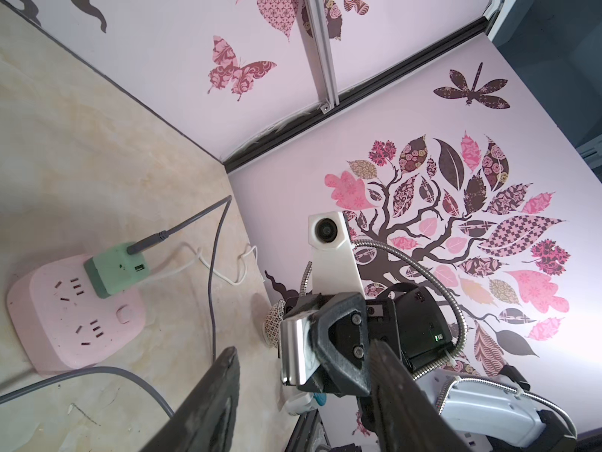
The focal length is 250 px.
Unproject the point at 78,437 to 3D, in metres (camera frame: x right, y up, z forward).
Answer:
(-0.192, -0.170, 0.225)

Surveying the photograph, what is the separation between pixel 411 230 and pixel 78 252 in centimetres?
74.2

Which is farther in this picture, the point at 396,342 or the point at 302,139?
the point at 302,139

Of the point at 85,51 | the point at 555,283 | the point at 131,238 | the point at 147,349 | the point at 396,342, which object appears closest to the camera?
the point at 396,342

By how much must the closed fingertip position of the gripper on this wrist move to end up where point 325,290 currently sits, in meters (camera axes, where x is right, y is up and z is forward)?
(0.022, -0.008, 0.138)

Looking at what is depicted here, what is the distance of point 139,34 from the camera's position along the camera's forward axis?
455mm

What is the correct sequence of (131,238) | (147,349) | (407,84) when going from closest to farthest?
1. (147,349)
2. (131,238)
3. (407,84)

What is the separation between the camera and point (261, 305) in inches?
26.74

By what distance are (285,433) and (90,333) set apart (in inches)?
18.16

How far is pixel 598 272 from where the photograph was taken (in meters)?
0.634

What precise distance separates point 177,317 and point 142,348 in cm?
7.4

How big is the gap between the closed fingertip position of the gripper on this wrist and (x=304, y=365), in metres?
0.042

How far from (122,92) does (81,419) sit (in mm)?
489

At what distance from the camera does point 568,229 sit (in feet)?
2.165

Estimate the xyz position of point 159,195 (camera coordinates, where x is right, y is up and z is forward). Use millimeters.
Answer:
(-258, 53, 458)

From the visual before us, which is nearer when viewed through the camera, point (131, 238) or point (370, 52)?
point (131, 238)

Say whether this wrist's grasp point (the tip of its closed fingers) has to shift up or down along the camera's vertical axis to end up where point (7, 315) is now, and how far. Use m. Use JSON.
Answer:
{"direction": "down", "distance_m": 0.022}

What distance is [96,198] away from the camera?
13.05 inches

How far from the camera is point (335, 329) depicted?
0.192 meters

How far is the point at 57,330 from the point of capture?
21.4cm

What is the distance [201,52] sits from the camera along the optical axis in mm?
535

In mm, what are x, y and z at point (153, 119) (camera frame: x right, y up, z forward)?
(-320, 217, 541)

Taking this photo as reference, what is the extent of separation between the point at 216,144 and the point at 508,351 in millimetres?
989

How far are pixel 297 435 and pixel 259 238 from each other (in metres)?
0.503

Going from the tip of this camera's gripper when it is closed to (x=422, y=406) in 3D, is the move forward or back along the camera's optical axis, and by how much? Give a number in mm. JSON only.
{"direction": "back", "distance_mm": 31}

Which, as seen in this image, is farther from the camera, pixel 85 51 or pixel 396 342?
pixel 85 51

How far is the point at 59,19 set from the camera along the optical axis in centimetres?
38.4
